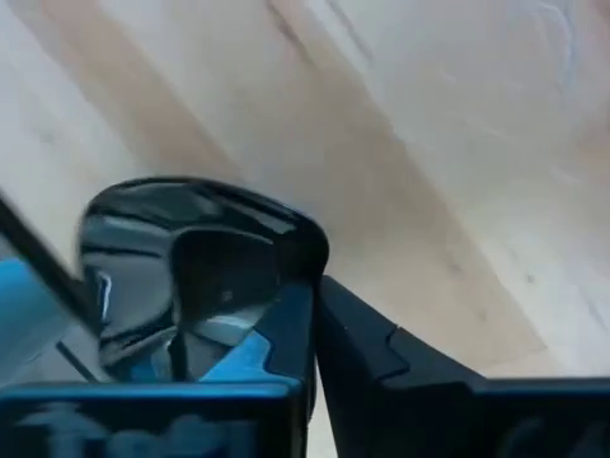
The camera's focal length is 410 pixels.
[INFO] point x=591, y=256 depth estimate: 0.10 meters
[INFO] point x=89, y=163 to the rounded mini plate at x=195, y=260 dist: 0.06 meters
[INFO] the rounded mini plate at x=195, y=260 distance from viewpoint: 0.12 meters
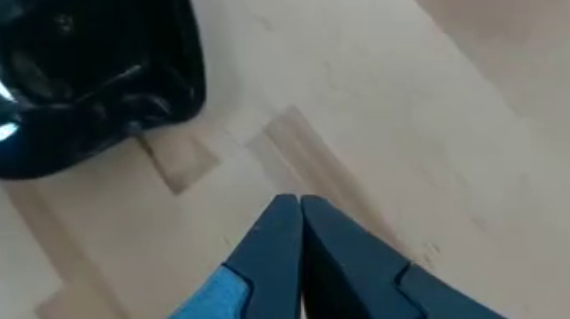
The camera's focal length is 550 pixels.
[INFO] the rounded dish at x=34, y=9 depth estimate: 0.14 meters
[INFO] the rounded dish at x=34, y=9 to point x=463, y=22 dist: 0.11 meters
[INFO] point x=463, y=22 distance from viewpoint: 0.15 meters
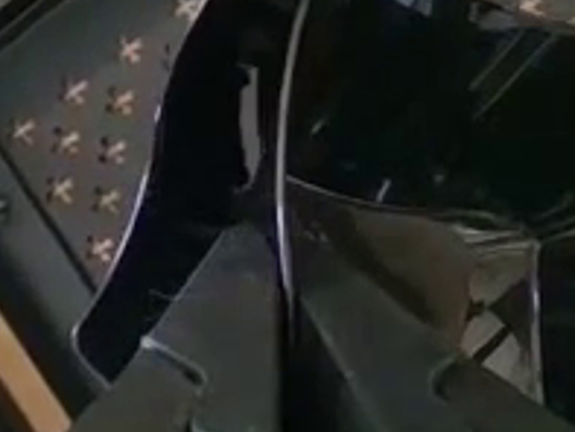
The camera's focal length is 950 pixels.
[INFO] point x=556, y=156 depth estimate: 0.14 meters
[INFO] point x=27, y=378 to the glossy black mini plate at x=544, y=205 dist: 0.12 meters
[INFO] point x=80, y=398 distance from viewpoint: 0.21 meters
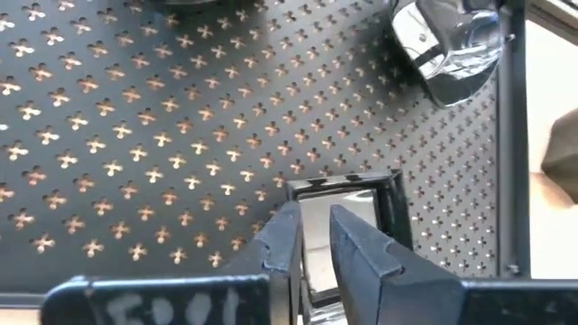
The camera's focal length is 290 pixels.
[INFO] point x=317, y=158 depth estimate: 0.15 meters
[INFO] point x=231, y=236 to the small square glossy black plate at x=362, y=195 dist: 0.07 meters
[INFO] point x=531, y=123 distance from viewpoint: 0.23 meters
